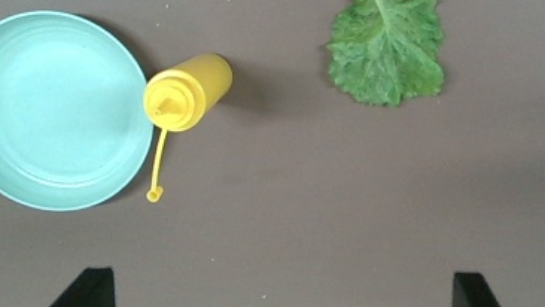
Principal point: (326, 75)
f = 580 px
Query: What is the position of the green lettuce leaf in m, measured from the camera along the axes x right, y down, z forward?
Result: [0.053, -0.041, 0.544]
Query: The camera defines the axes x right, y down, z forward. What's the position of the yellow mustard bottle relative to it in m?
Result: [-0.101, 0.013, 0.423]
